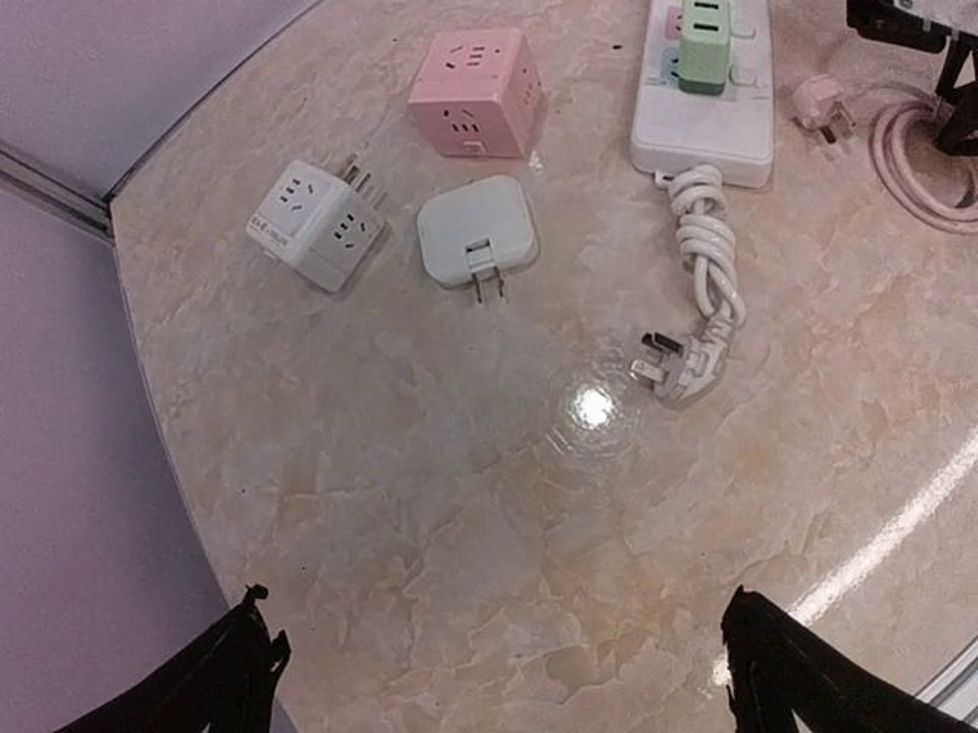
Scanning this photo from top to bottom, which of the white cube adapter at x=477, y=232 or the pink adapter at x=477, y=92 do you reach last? the white cube adapter
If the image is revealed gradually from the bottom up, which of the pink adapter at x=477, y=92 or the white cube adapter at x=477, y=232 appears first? the white cube adapter
